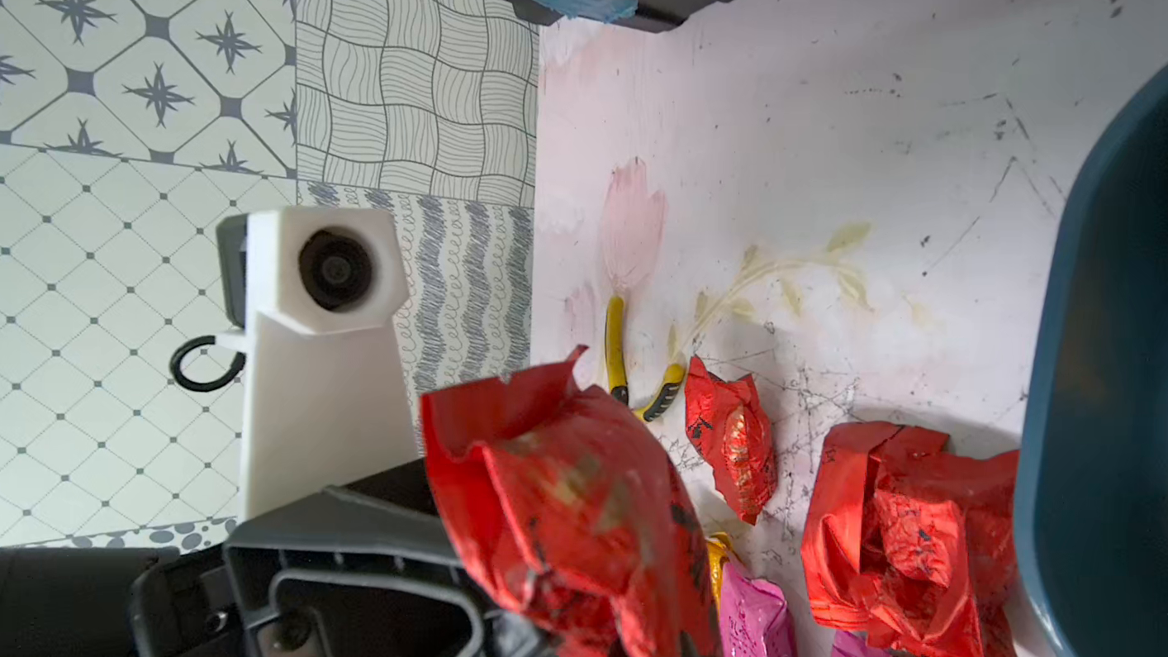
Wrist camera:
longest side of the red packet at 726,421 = 9.0 cm
